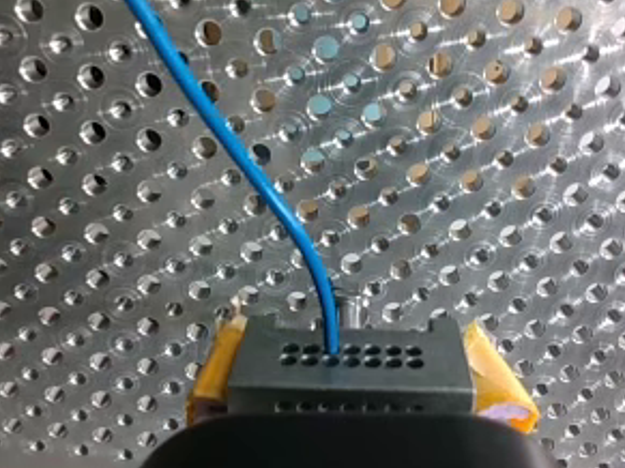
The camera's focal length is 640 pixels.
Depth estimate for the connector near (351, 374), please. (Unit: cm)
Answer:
11.3 cm.
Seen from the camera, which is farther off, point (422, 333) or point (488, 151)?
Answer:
Point (488, 151).
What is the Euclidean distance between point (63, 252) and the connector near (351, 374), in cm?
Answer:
18.3 cm.
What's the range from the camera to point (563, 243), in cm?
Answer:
25.4 cm.
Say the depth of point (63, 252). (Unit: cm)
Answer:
26.2 cm.
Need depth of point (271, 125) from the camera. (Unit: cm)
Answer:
23.7 cm.
